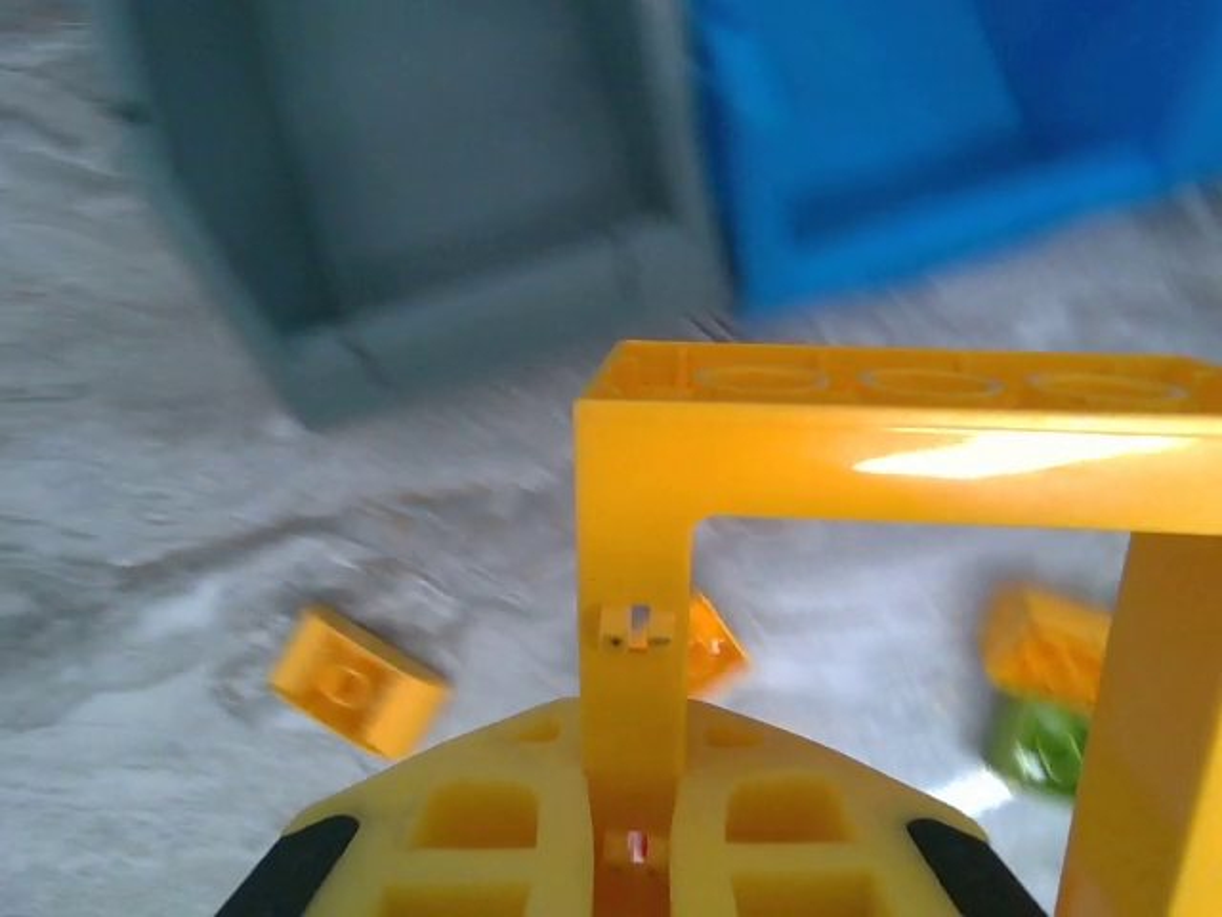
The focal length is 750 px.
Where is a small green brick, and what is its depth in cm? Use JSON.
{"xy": [1037, 736], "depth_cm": 26.2}
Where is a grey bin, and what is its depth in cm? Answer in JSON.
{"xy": [417, 191], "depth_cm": 30.3}
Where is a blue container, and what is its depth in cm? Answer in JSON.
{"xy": [892, 138], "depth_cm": 29.8}
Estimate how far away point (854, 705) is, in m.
0.283
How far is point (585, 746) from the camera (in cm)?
6.8
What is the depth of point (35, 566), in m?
0.300
